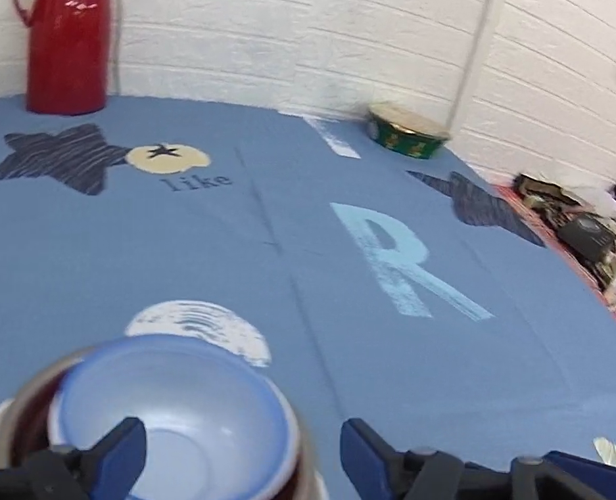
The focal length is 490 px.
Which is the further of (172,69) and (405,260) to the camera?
(172,69)

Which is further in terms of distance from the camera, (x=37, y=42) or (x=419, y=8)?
(x=419, y=8)

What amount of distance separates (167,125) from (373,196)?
31.7 cm

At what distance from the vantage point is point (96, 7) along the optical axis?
0.626m

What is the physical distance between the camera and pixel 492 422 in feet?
1.132

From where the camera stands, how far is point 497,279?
1.774ft

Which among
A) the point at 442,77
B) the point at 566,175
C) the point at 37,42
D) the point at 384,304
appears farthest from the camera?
the point at 566,175

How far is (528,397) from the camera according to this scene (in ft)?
1.246

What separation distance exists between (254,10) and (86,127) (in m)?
0.356

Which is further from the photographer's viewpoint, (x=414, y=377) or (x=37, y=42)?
(x=37, y=42)

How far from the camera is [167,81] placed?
0.806 m

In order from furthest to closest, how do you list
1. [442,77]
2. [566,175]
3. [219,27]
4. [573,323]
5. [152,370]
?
1. [566,175]
2. [442,77]
3. [219,27]
4. [573,323]
5. [152,370]

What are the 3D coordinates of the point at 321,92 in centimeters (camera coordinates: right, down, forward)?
(3.0, -29.7, 89.6)

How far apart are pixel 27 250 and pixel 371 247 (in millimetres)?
340

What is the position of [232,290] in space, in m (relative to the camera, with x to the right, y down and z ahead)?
(-0.062, 0.033, 0.400)

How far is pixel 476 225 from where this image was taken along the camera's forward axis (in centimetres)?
65.9

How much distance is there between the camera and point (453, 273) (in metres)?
0.521

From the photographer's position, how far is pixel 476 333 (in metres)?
0.439

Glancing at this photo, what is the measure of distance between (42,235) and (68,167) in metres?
0.153

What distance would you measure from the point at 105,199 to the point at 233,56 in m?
0.455

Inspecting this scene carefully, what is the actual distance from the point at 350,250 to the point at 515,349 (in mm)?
194

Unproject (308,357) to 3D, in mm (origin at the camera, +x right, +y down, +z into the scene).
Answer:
(1, 79, 356)

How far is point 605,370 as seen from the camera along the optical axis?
448 mm
